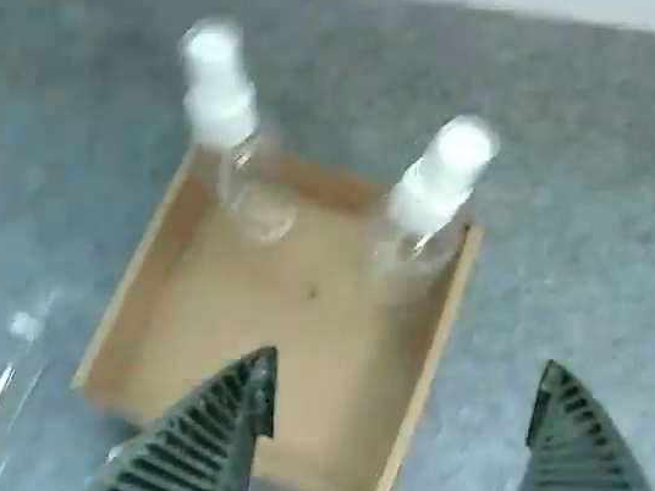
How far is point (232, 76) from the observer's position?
0.631 ft

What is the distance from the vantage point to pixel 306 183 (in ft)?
1.009

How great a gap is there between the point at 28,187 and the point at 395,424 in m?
0.248

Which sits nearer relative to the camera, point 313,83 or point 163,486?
point 163,486

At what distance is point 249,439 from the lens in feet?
0.336

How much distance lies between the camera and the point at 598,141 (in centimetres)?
32.2

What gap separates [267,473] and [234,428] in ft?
0.543

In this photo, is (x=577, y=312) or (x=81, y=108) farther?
(x=81, y=108)

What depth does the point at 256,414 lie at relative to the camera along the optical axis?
10.5 cm

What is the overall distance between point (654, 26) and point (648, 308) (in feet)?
0.576

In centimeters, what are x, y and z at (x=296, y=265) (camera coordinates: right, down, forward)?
(-1.7, 1.1, 30.7)

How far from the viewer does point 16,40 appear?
1.167 ft

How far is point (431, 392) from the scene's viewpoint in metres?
0.287

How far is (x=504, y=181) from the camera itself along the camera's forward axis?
12.49 inches

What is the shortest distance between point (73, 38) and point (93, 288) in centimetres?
16.4

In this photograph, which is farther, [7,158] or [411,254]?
[7,158]

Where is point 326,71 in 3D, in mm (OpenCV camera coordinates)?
(0, -107, 342)

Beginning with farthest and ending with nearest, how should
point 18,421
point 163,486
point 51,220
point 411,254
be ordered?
point 51,220, point 18,421, point 411,254, point 163,486

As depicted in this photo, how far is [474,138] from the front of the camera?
0.167 m

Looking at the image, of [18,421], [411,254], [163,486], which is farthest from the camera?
[18,421]

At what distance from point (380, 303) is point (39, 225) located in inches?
7.89

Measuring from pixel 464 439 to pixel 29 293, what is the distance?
9.82 inches

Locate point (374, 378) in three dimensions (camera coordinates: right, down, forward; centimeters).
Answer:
(2.5, 7.0, 28.9)
